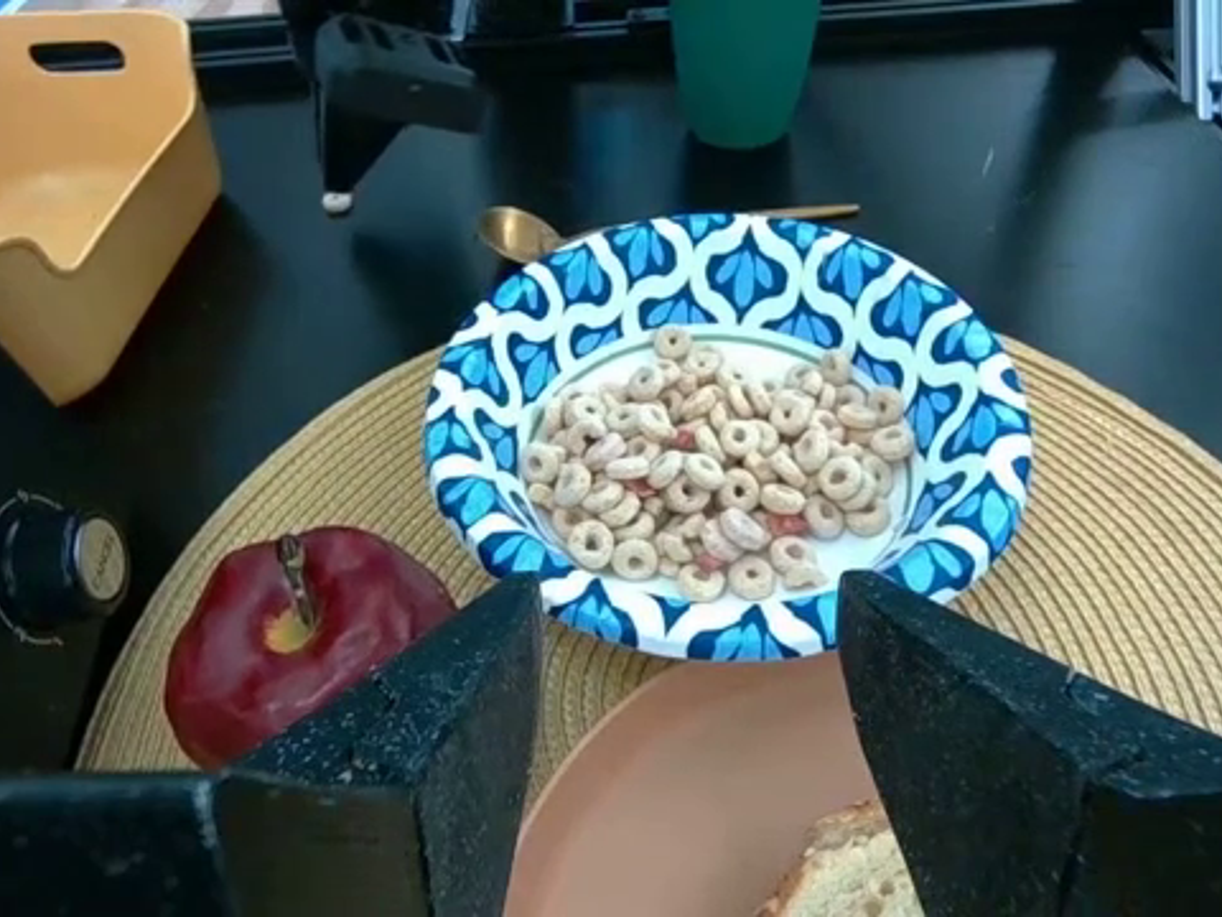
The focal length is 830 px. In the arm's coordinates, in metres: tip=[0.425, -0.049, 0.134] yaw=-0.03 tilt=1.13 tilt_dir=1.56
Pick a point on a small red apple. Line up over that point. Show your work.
Small red apple: pixel (322, 599)
Where the gripper would land: (685, 911)
Gap right in the image ≈ -0.074 m
Gap up in the image ≈ 0.039 m
Image right, in the arm's axes = (cos(yaw), sin(yaw)) = (cos(-0.03), sin(-0.03)) = (1.000, -0.030)
Image up, in the arm's axes = (-sin(yaw), cos(yaw)) = (0.030, 1.000)
Move = gap right × image right + gap up × image up = -0.074 × (1.000, -0.030) + 0.039 × (0.030, 1.000) = (-0.073, 0.041) m
Goal = tip + move = (0.425, -0.049) + (-0.073, 0.041) = (0.352, -0.008) m
Distance to move = √((-0.073)² + 0.041²) = 0.084 m
Already lined up (within 0.02 m)? 0.084 ≥ 0.02, so no
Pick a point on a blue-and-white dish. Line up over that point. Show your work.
Blue-and-white dish: pixel (780, 289)
Where the gripper would land: (685, 911)
Gap right in the image ≈ 0.048 m
Gap up in the image ≈ 0.203 m
Image right, in the arm's axes = (cos(yaw), sin(yaw)) = (cos(-0.03), sin(-0.03)) = (1.000, -0.030)
Image up, in the arm's axes = (-sin(yaw), cos(yaw)) = (0.030, 1.000)
Move = gap right × image right + gap up × image up = 0.048 × (1.000, -0.030) + 0.203 × (0.030, 1.000) = (0.054, 0.202) m
Goal = tip + move = (0.425, -0.049) + (0.054, 0.202) = (0.479, 0.153) m
Distance to move = √(0.054² + 0.202²) = 0.209 m
Already lined up (within 0.02 m)? 0.209 ≥ 0.02, so no
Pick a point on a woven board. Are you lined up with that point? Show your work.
Woven board: pixel (1154, 582)
Where the gripper would land: (685, 911)
Gap right in the image ≈ 0.150 m
Gap up in the image ≈ 0.089 m
Image right, in the arm's axes = (cos(yaw), sin(yaw)) = (cos(-0.03), sin(-0.03)) = (1.000, -0.030)
Image up, in the arm's axes = (-sin(yaw), cos(yaw)) = (0.030, 1.000)
Move = gap right × image right + gap up × image up = 0.150 × (1.000, -0.030) + 0.089 × (0.030, 1.000) = (0.153, 0.084) m
Goal = tip + move = (0.425, -0.049) + (0.153, 0.084) = (0.578, 0.035) m
Distance to move = √(0.153² + 0.084²) = 0.175 m
Lined up (within 0.02 m)? 0.175 ≥ 0.02, so no
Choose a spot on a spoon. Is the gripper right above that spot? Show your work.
Spoon: pixel (515, 230)
Where the gripper would land: (685, 911)
Gap right in the image ≈ -0.059 m
Gap up in the image ≈ 0.276 m
Image right, in the arm's axes = (cos(yaw), sin(yaw)) = (cos(-0.03), sin(-0.03)) = (1.000, -0.030)
Image up, in the arm's axes = (-sin(yaw), cos(yaw)) = (0.030, 1.000)
Move = gap right × image right + gap up × image up = -0.059 × (1.000, -0.030) + 0.276 × (0.030, 1.000) = (-0.051, 0.278) m
Goal = tip + move = (0.425, -0.049) + (-0.051, 0.278) = (0.374, 0.229) m
Distance to move = √((-0.051)² + 0.278²) = 0.283 m
Lined up (within 0.02 m)? 0.283 ≥ 0.02, so no
